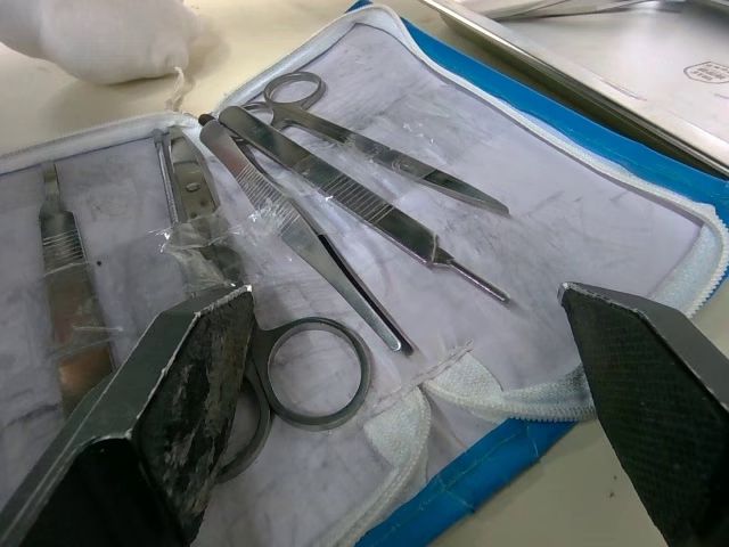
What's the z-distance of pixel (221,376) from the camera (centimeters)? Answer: 8.4 cm.
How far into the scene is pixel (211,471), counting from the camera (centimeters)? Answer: 7.8 cm.
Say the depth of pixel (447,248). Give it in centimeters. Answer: 11.6 cm.
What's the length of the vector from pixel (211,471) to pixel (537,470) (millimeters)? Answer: 61 mm.
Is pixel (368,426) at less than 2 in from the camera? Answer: Nope.
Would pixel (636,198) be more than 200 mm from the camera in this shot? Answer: Nope.
